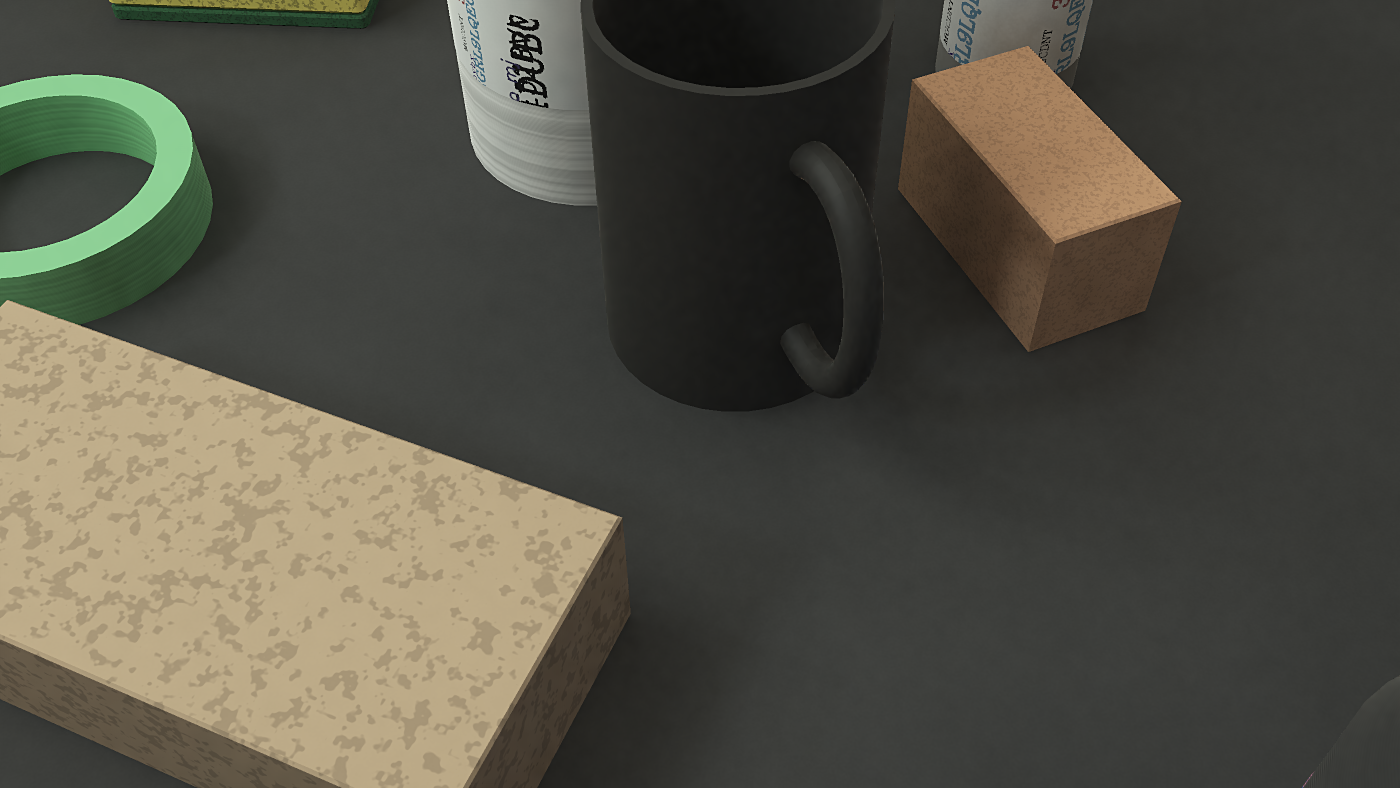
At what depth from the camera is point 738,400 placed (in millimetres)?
413

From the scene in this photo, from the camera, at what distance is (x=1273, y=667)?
360mm

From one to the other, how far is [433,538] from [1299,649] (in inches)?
8.69

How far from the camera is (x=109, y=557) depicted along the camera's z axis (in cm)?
33.1

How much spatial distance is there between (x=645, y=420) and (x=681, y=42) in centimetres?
10.9

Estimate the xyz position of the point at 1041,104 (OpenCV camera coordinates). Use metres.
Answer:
(0.104, -0.089, 0.434)

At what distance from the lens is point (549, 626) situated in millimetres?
318

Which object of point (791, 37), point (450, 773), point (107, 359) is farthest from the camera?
point (791, 37)

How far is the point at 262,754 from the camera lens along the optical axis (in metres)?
0.30

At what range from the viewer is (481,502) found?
0.34 metres

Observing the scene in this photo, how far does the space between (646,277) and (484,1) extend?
10.6 centimetres

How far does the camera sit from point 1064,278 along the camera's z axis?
409 millimetres

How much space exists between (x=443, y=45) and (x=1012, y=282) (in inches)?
9.44

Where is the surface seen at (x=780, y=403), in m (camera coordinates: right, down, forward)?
(0.024, 0.003, 0.417)

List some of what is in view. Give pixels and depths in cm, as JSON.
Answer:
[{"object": "mug", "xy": [739, 192], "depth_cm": 35.2}]

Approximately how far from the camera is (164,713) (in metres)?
0.31

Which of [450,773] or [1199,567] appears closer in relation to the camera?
[450,773]

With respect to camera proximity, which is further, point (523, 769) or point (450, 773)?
point (523, 769)
